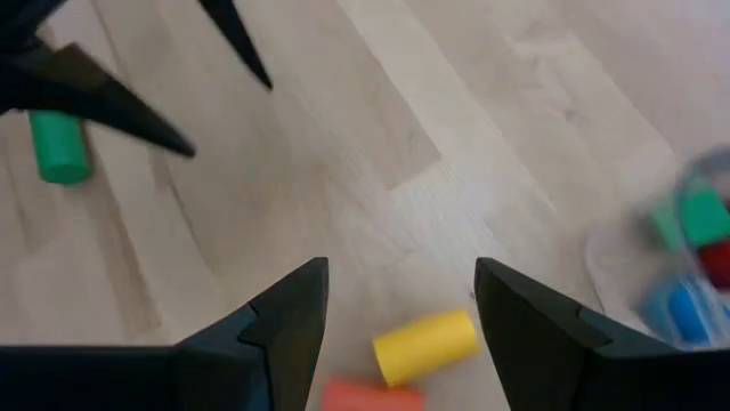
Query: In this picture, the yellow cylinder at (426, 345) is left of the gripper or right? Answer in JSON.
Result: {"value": "right"}
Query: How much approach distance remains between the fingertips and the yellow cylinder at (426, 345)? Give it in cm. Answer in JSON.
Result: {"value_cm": 8.1}
